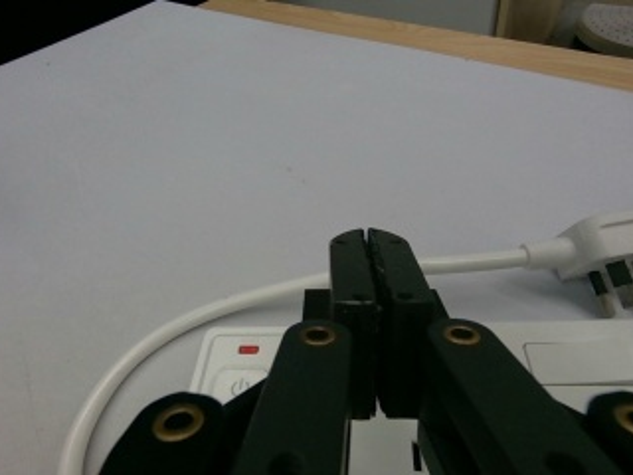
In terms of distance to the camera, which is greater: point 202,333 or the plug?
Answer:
point 202,333
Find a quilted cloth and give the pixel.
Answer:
I don't see any quilted cloth in this image.
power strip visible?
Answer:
yep
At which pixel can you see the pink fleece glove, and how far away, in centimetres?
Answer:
The camera can't see the pink fleece glove from here.
